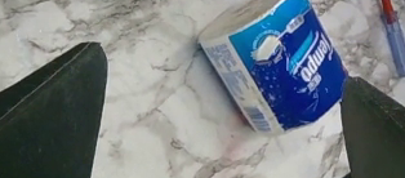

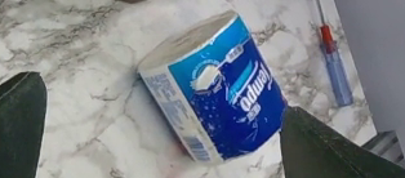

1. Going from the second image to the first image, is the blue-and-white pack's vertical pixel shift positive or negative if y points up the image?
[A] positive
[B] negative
A
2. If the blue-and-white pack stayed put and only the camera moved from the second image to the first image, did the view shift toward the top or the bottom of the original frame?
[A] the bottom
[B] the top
A
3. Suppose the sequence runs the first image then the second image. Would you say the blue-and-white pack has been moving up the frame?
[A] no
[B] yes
A
